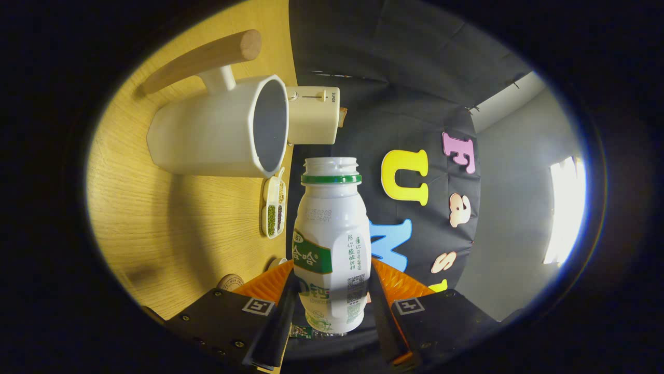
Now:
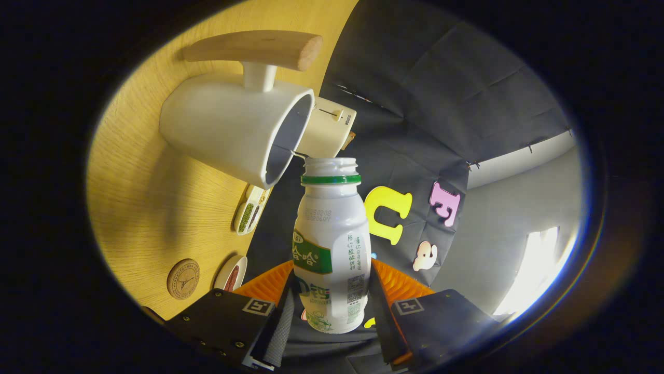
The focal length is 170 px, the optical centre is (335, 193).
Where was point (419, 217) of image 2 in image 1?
[440, 170]
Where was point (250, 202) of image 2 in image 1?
[270, 204]
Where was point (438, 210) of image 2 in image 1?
[455, 159]
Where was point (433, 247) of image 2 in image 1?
[464, 198]
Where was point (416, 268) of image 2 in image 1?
[454, 224]
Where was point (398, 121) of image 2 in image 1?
[384, 86]
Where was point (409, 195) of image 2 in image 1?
[422, 152]
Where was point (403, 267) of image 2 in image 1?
[439, 226]
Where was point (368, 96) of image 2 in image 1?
[346, 73]
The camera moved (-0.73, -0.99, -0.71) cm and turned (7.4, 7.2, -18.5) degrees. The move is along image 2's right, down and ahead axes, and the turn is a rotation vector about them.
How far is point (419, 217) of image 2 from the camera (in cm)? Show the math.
In image 1: (440, 170)
Lens distortion: too large to triangulate
Estimated depth ≈ 105.7 cm
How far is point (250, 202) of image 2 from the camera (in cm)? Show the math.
In image 1: (270, 204)
Lens distortion: too large to triangulate
Estimated depth ≈ 38.8 cm
